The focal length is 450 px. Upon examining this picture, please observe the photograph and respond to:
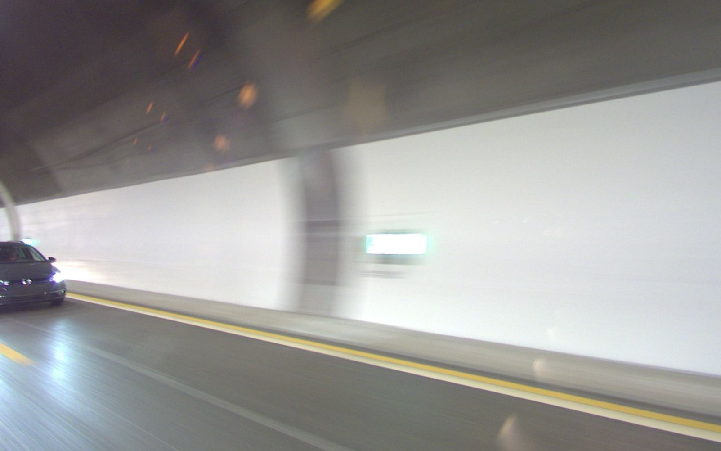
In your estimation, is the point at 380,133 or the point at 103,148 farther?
the point at 103,148

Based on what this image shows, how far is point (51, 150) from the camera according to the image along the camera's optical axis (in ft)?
48.8

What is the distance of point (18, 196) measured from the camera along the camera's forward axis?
19285 mm

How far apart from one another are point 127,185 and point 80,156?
243 centimetres

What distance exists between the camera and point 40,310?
342 inches

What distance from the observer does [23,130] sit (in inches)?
586

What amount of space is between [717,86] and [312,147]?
574 centimetres

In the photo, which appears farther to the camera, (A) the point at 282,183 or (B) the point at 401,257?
(A) the point at 282,183

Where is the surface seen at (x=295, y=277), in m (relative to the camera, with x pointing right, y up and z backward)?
(-1.30, -1.01, -8.88)

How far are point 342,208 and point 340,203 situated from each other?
10 cm

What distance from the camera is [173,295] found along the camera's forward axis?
11.0 metres

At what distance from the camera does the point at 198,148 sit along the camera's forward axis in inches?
407

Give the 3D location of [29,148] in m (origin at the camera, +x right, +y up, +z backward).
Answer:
(-12.02, 2.72, -15.63)

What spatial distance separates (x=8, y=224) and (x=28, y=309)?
16.4 metres

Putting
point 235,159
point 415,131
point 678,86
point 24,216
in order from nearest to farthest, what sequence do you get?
point 678,86, point 415,131, point 235,159, point 24,216

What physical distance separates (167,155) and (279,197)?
3.96 m

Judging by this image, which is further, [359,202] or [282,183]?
[282,183]

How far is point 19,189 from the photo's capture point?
1876 cm

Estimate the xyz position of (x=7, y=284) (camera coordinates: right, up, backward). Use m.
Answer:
(-8.24, -1.33, -10.00)

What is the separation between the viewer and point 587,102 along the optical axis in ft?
18.5

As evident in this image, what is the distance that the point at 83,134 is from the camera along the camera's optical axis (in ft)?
42.7

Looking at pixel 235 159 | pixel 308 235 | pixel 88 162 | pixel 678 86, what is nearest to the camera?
pixel 678 86

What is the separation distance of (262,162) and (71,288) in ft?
25.1
